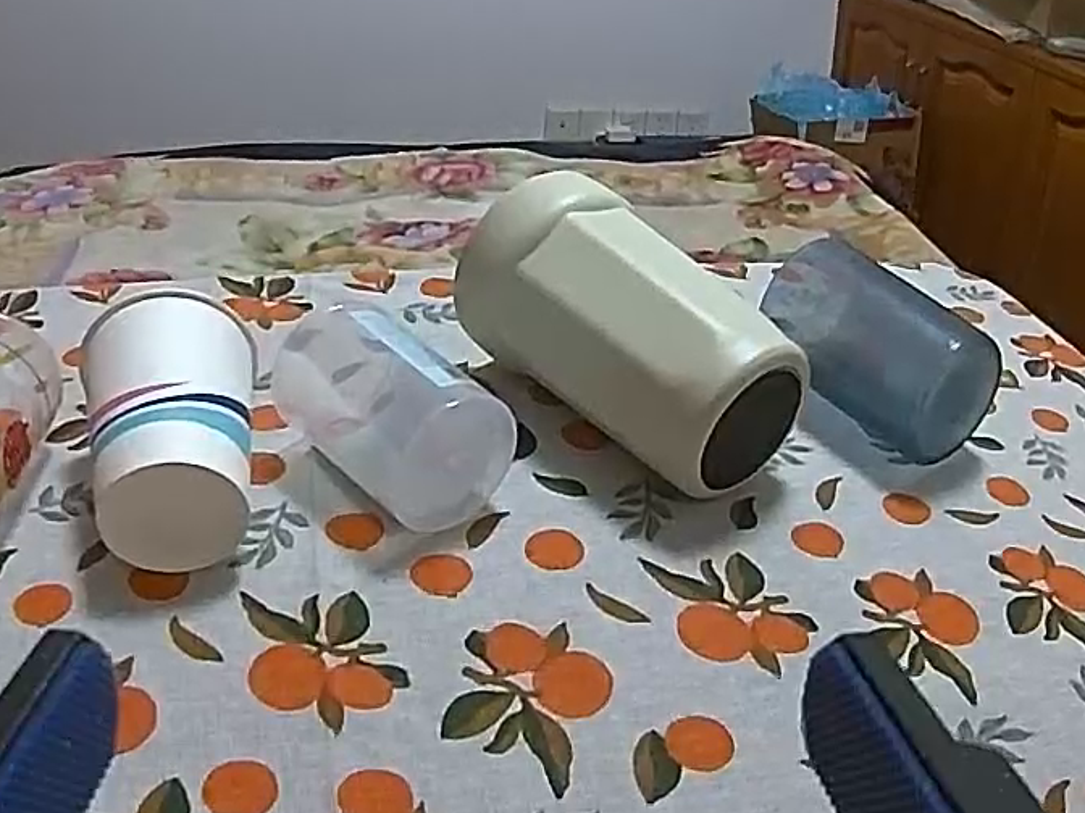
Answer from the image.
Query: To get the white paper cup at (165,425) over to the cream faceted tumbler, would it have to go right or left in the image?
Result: right
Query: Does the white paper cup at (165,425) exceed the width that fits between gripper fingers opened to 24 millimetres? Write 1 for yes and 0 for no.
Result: 1
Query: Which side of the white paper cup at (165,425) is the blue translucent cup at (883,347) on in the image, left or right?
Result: right
